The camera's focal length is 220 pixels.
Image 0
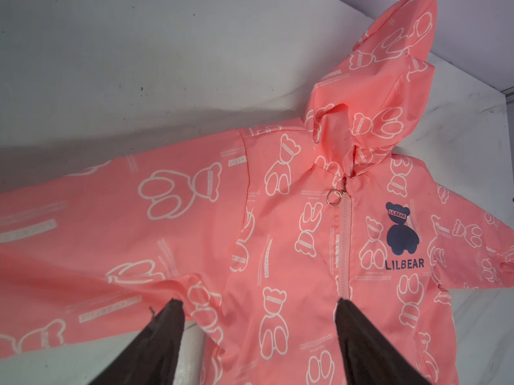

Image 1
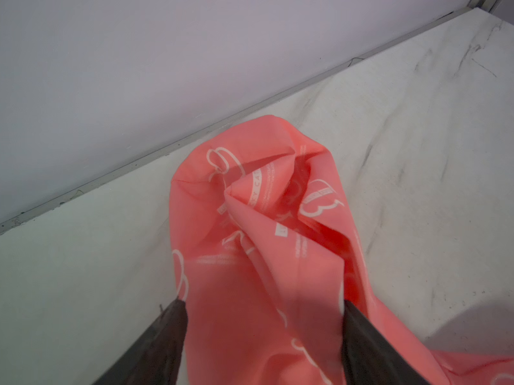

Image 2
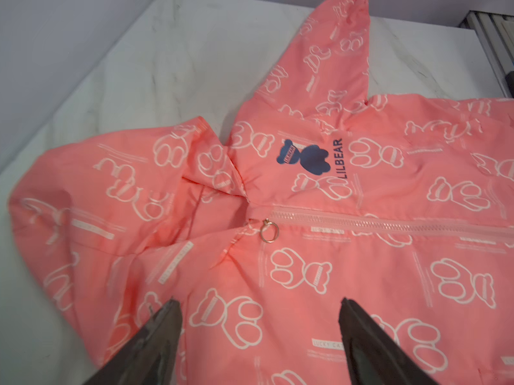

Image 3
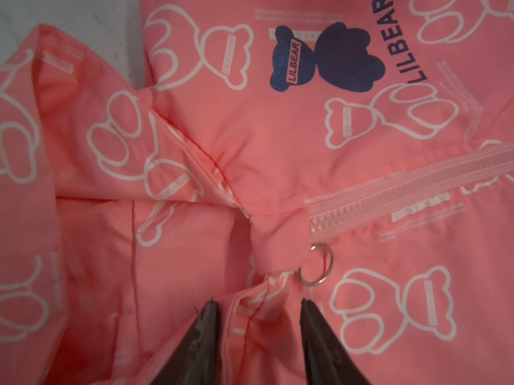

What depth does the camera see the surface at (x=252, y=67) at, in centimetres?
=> 12.7 centimetres
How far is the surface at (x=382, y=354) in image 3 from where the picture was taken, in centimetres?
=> 10.2 centimetres
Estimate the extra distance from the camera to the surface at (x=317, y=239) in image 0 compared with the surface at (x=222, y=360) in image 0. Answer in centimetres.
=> 7.1 centimetres
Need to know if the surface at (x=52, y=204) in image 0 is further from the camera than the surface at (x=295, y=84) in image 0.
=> no
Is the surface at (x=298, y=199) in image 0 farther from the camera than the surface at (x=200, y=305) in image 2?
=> yes
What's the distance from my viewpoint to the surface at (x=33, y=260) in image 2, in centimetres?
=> 22.4 centimetres
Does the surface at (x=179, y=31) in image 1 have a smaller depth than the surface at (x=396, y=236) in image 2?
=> yes
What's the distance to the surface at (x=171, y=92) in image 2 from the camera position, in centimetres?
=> 36.3 centimetres
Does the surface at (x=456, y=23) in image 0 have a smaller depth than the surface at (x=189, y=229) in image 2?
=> no
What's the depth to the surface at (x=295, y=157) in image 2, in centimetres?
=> 28.2 centimetres
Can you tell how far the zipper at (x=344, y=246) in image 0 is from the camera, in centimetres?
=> 29.0 centimetres
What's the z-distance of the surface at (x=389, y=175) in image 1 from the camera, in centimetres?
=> 20.8 centimetres
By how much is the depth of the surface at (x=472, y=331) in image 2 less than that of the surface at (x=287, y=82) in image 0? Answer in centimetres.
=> 9.5 centimetres
